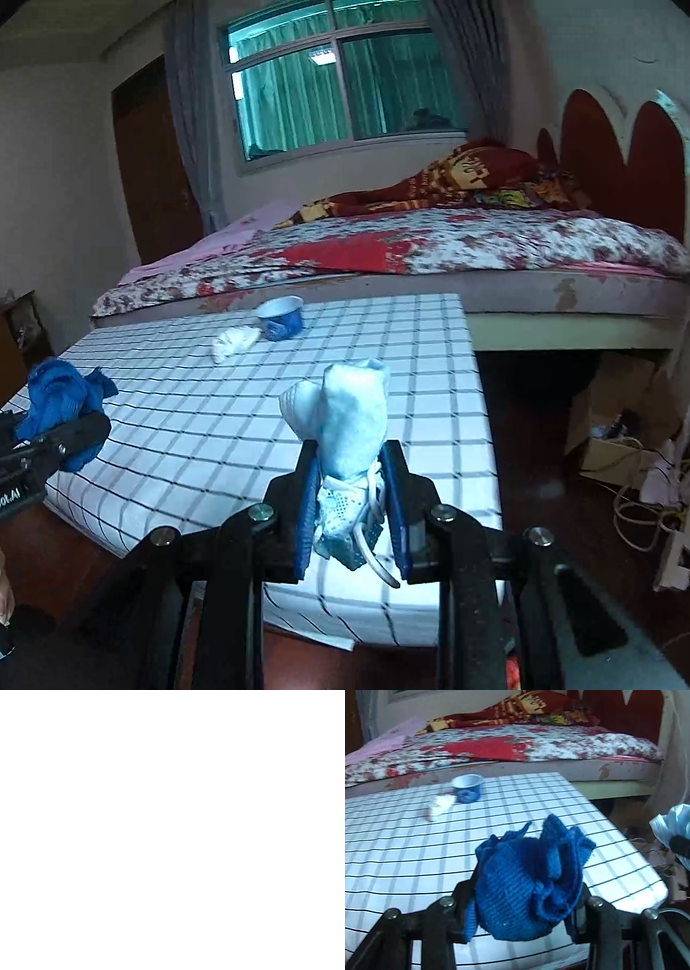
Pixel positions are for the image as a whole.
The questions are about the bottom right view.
> How far back from the lens is the white crumpled tissue near [440, 807] (cm)? Just the number.
41.4
> I need the depth offset of the surface at [569, 945] relative to the surface at [446, 927], please. Answer in cm. Just the number.
14.2
> the camera and the crumpled blue knitted cloth near [526, 885] more than 6 centimetres apart?
Yes.
> Nearer to camera: the blue cup near [467, 788], or the checked table near [369, 853]?
checked table
> Please give distance of the crumpled blue knitted cloth near [526, 885] from the surface at [446, 927]. Answer in cm. Just the number.
3.9
> In this image, which is closer: the mask near [680, 822] or the surface at [371, 896]?
mask near [680, 822]
> I'd like the distance from the camera to the surface at [396, 717]. Answer in cm. Just the number.
151.9
